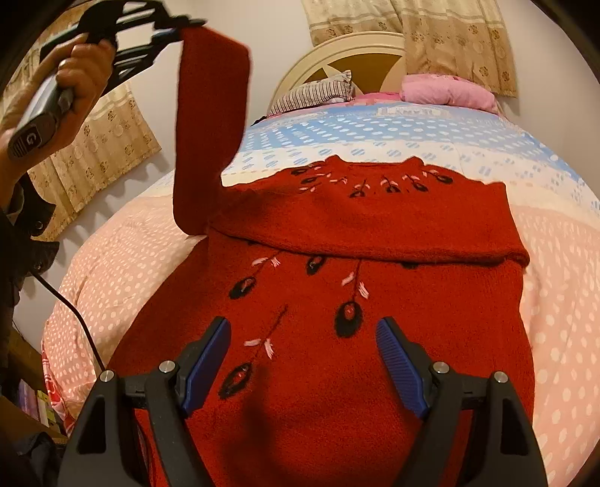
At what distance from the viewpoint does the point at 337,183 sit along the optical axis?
0.33m

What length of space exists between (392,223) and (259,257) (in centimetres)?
13.6

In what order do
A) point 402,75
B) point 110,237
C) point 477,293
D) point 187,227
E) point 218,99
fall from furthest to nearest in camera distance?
1. point 402,75
2. point 110,237
3. point 187,227
4. point 218,99
5. point 477,293

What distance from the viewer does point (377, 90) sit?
4.252 feet

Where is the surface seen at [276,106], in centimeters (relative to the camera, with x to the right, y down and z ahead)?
(-17.9, -109.4, 140.2)

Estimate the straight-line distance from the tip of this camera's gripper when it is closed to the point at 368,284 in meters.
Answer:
0.07

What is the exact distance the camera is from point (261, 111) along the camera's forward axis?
72.64 inches

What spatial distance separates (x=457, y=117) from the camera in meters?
0.59

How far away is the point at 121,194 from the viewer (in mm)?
1322

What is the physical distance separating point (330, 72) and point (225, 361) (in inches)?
76.13

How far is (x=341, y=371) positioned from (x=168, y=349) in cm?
15.0

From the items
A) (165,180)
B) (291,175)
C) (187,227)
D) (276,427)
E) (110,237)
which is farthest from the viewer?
(165,180)

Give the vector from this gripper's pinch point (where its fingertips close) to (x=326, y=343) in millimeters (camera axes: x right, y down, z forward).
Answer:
(15, 18, 14)

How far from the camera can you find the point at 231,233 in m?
0.27

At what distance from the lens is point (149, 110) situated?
4.172ft

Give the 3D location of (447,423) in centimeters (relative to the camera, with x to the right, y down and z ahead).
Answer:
(4.0, 4.6, 4.2)

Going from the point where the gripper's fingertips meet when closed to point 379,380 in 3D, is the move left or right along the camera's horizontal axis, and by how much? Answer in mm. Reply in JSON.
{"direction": "right", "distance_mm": 43}

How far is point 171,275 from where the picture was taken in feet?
0.81

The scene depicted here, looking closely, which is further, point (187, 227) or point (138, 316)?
point (187, 227)

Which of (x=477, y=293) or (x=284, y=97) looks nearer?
(x=477, y=293)

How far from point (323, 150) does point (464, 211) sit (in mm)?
346

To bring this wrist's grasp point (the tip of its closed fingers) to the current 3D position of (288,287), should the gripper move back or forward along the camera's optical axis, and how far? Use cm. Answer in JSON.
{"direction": "forward", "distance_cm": 6.1}

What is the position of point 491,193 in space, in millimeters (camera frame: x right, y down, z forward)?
(240, -83, 213)

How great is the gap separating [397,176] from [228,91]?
254 millimetres

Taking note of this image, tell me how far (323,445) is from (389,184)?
0.30 m

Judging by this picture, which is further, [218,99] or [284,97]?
[284,97]

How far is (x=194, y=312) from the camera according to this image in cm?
19.5
